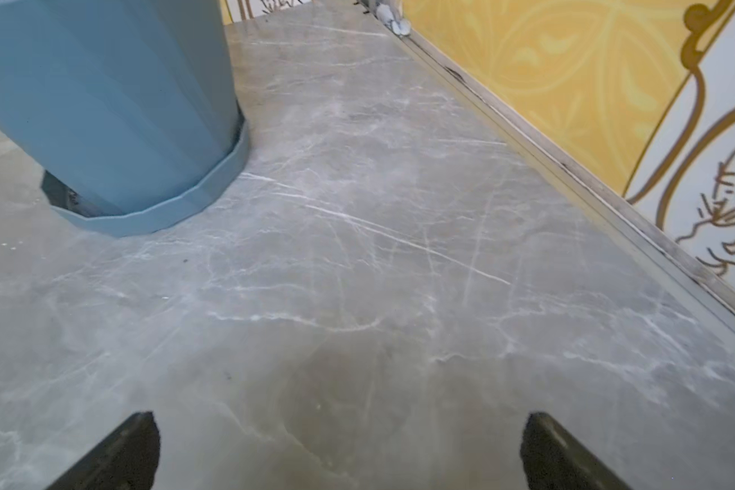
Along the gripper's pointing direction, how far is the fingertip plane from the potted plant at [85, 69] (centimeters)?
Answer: about 10.8 cm
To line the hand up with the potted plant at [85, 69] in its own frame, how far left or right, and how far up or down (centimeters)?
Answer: left: 10.9 cm; up: 6.8 cm
